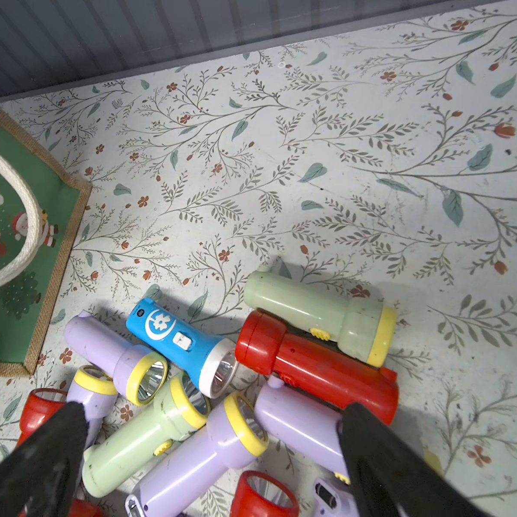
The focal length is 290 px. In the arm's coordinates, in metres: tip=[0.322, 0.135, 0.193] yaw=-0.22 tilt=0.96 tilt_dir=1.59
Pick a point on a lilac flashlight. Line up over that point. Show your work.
Lilac flashlight: at (293, 417)
Where the gripper would land: (276, 412)
Gap right in the image ≈ 0.012 m
Gap up in the image ≈ -0.002 m
Image right, in the arm's axes = (cos(yaw), sin(yaw)) = (cos(-0.22), sin(-0.22)) = (0.976, -0.218)
Image up, in the arm's axes = (-sin(yaw), cos(yaw)) = (0.218, 0.976)
Move = gap right * image right + gap up * image up = 0.012 * (0.976, -0.218) + (-0.002) * (0.218, 0.976) = (0.011, -0.005) m
Goal = tip + move = (0.322, 0.135) + (0.011, -0.005) = (0.333, 0.130) m
Length of the move = sqrt(0.011^2 + (-0.005)^2) = 0.012 m
Lined up to begin with (within 0.02 m)? 0.012 < 0.02, so yes
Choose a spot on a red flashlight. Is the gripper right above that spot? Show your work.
Red flashlight: at (310, 367)
Where the gripper would land: (276, 412)
Gap right in the image ≈ 0.028 m
Gap up in the image ≈ 0.030 m
Image right, in the arm's axes = (cos(yaw), sin(yaw)) = (cos(-0.22), sin(-0.22)) = (0.976, -0.218)
Image up, in the arm's axes = (-sin(yaw), cos(yaw)) = (0.218, 0.976)
Move = gap right * image right + gap up * image up = 0.028 * (0.976, -0.218) + 0.030 * (0.218, 0.976) = (0.034, 0.023) m
Goal = tip + move = (0.322, 0.135) + (0.034, 0.023) = (0.356, 0.158) m
Length of the move = sqrt(0.034^2 + 0.023^2) = 0.041 m
Lined up (within 0.02 m)? 0.041 >= 0.02, so no
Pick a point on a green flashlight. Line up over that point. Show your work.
Green flashlight: at (175, 415)
Where the gripper would land: (276, 412)
Gap right in the image ≈ -0.079 m
Gap up in the image ≈ -0.002 m
Image right, in the arm's axes = (cos(yaw), sin(yaw)) = (cos(-0.22), sin(-0.22)) = (0.976, -0.218)
Image up, in the arm's axes = (-sin(yaw), cos(yaw)) = (0.218, 0.976)
Move = gap right * image right + gap up * image up = -0.079 * (0.976, -0.218) + (-0.002) * (0.218, 0.976) = (-0.078, 0.015) m
Goal = tip + move = (0.322, 0.135) + (-0.078, 0.015) = (0.244, 0.150) m
Length of the move = sqrt((-0.078)^2 + 0.015^2) = 0.079 m
Lined up to begin with (within 0.02 m)? 0.079 >= 0.02, so no
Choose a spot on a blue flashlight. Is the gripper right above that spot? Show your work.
Blue flashlight: at (201, 352)
Where the gripper would land: (276, 412)
Gap right in the image ≈ -0.058 m
Gap up in the image ≈ 0.041 m
Image right, in the arm's axes = (cos(yaw), sin(yaw)) = (cos(-0.22), sin(-0.22)) = (0.976, -0.218)
Image up, in the arm's axes = (-sin(yaw), cos(yaw)) = (0.218, 0.976)
Move = gap right * image right + gap up * image up = -0.058 * (0.976, -0.218) + 0.041 * (0.218, 0.976) = (-0.048, 0.053) m
Goal = tip + move = (0.322, 0.135) + (-0.048, 0.053) = (0.274, 0.188) m
Length of the move = sqrt((-0.048)^2 + 0.053^2) = 0.072 m
Lined up (within 0.02 m)? 0.072 >= 0.02, so no
